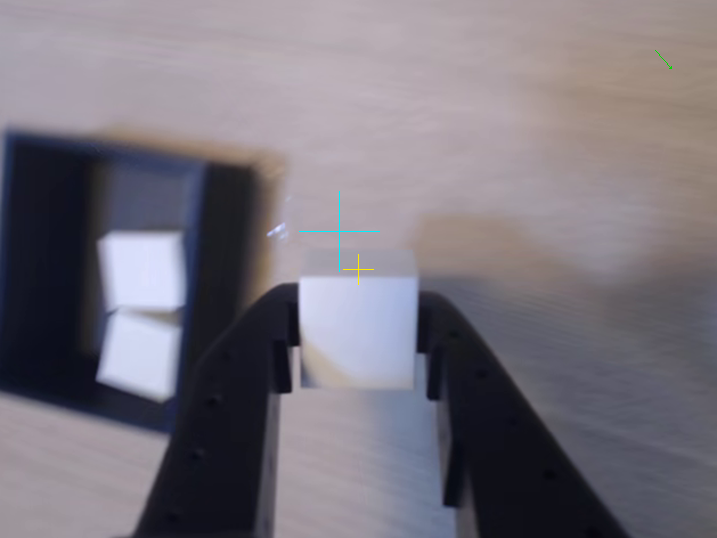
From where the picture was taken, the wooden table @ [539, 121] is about 173 mm away.
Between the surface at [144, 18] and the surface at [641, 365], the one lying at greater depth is the surface at [144, 18].
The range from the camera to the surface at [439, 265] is 184 mm.
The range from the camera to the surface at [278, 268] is 200 mm.
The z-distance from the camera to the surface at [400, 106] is 184 mm.
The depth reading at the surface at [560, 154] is 172 mm.
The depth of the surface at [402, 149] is 185 mm.
